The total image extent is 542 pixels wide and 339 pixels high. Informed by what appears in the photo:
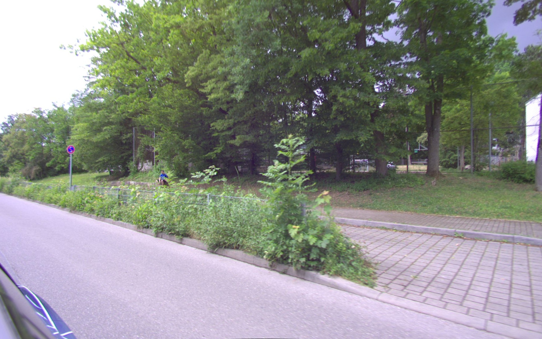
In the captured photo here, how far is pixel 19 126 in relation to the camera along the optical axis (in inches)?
2343

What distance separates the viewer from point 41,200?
1503 cm

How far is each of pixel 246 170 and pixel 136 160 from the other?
37.6 feet

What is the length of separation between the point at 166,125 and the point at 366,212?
502 inches

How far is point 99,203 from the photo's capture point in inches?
375

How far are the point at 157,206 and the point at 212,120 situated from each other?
9864 mm

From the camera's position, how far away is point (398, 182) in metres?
12.1

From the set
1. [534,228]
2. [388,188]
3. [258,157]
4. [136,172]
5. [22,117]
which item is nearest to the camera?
[534,228]

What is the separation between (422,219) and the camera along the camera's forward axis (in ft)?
24.6

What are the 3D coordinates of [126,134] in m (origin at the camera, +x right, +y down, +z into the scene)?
(-15.00, -3.50, 30.06)

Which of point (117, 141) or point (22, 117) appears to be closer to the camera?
point (117, 141)

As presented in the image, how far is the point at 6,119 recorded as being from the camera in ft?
198

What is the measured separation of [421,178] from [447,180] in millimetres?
1203

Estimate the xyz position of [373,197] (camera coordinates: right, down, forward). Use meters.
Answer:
(4.09, 1.10, 10.85)

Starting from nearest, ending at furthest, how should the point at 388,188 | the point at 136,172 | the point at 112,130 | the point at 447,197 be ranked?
the point at 447,197
the point at 388,188
the point at 136,172
the point at 112,130

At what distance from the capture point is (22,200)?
1818cm

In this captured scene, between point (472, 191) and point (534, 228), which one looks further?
point (472, 191)

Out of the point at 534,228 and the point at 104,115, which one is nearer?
the point at 534,228

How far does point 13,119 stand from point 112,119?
2130 inches

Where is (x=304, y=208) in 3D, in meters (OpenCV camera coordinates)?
(1.39, 1.43, 10.47)

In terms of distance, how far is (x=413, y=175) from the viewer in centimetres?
1265

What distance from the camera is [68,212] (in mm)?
11211

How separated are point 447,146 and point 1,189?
4941 cm
